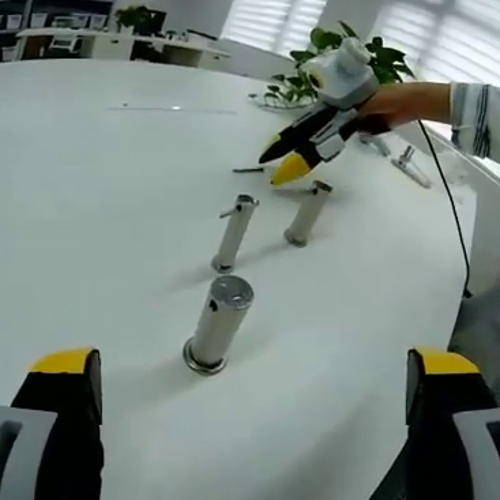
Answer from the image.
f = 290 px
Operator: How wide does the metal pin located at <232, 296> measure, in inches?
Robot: approximately 0.7 inches
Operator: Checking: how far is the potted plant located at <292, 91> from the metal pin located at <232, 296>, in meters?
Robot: approximately 0.752 meters
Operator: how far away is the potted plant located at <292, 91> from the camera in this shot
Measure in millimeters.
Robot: approximately 739 millimeters
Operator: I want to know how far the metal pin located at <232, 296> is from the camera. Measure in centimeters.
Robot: approximately 12.0 centimeters
